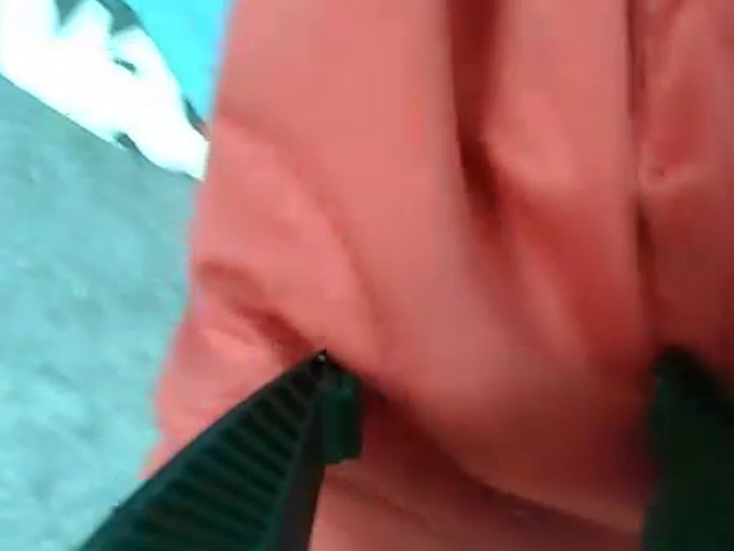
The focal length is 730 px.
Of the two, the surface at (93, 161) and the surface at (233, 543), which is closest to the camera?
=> surface at (233, 543)
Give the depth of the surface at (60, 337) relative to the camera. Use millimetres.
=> 167
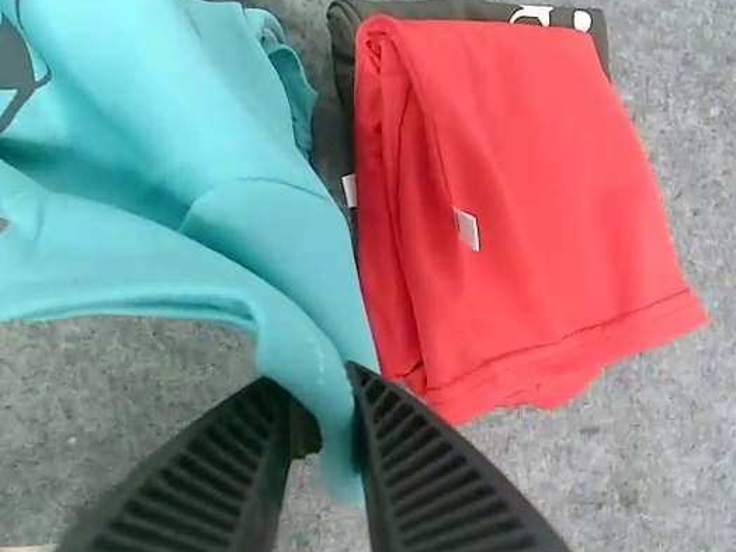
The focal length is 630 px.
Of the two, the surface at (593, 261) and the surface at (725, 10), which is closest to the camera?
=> surface at (593, 261)
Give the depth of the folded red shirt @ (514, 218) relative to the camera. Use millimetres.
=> 273
